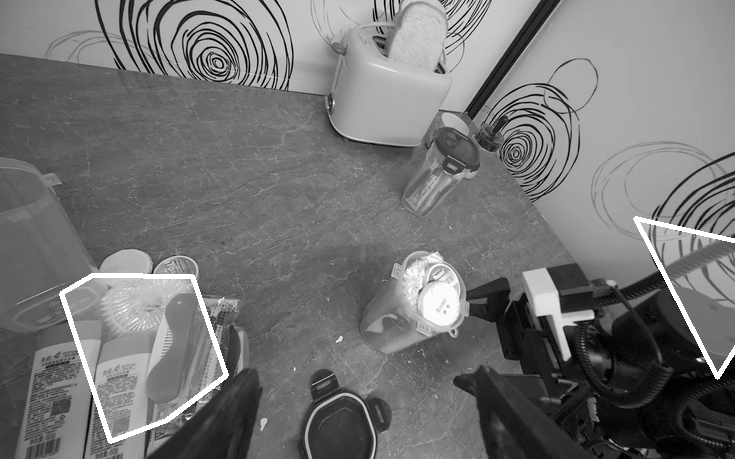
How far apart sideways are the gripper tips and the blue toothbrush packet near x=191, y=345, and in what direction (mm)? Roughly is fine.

Left by 179mm.

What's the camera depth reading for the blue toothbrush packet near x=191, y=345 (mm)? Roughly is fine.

Approximately 264mm.

